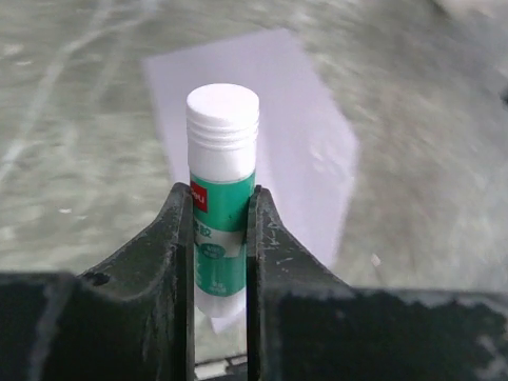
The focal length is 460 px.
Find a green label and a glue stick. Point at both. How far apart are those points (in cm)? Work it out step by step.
Green label: pixel (219, 199), depth ≈ 12.3 cm
Glue stick: pixel (221, 104), depth ≈ 11.8 cm
Offset in the image plane ≈ 2.5 cm
Depth offset = 12.3 − 11.8 = 0.5 cm
Distance = √(offset in the image plane² + depth offset²) = √(2.5² + 0.5²) = 2.5 cm
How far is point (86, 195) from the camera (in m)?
0.293
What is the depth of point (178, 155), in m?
0.328
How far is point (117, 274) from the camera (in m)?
0.078
